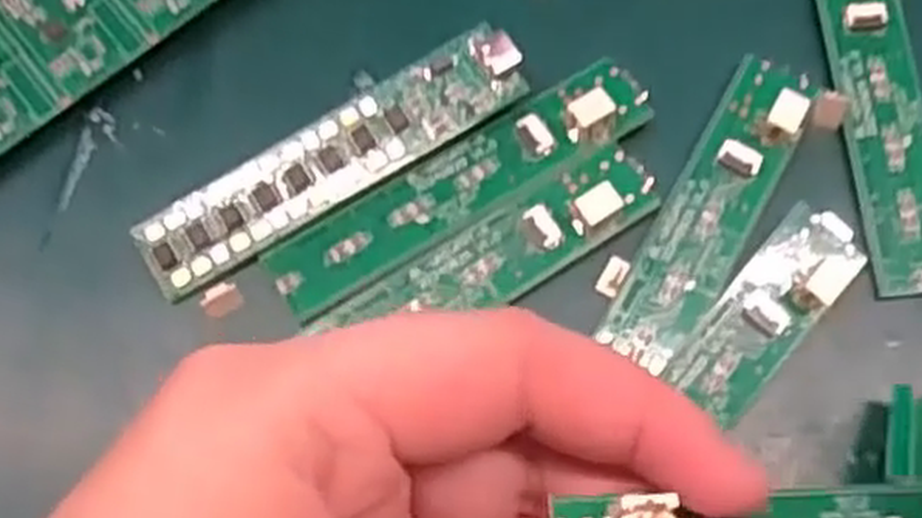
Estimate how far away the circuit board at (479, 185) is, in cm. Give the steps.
Edge pixels: (279, 290), (638, 82)
Physical size ≈ 8.2 cm
Size in pixels = sqrt((638 - 279)^2 + (290 - 82)^2) = 415 px
Focal length ≈ 1060 px
Depth = focal length * physical size / size in pixels = 1060 * 8.2 / 415 = 20.9 cm
